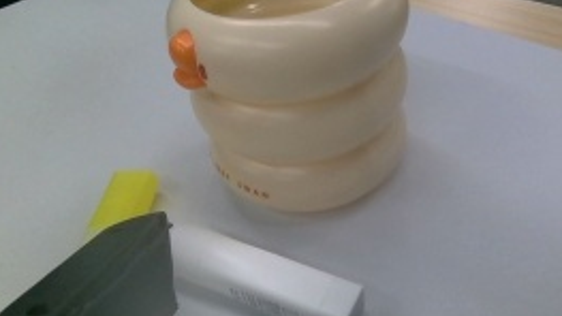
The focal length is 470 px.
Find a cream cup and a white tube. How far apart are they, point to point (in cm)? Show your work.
Cream cup: pixel (323, 22), depth ≈ 16.7 cm
White tube: pixel (289, 291), depth ≈ 18.0 cm
Gap across the image ≈ 10.0 cm
Depth gap = 18.0 - 16.7 = 1.3 cm
Total distance = √(gap across the image² + depth gap²) = √(10.0² + 1.3²) = 10.1 cm
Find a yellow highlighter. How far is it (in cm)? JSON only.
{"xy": [129, 199], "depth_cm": 22.8}
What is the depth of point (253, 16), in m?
0.229
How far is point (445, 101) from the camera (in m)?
0.281
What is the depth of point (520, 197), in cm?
22.5
